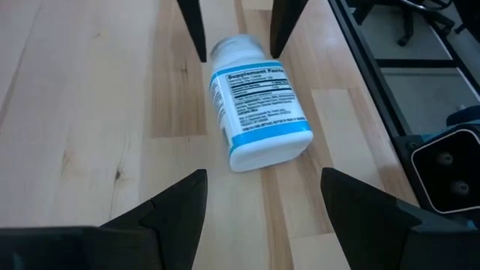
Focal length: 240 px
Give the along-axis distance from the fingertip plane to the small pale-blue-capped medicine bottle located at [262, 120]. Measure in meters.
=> 0.033
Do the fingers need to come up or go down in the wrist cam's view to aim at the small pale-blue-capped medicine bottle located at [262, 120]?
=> up
